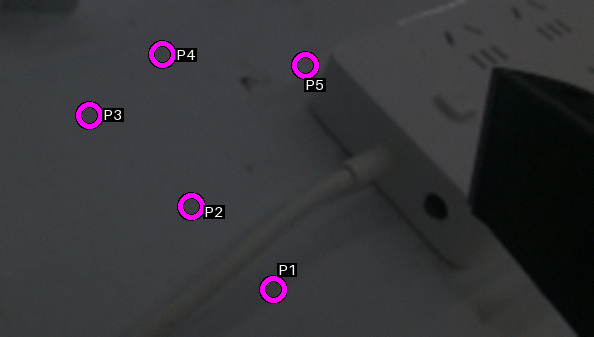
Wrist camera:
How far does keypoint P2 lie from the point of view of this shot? 0.219 meters
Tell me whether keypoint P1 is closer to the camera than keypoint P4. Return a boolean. True
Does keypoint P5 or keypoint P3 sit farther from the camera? Keypoint P5
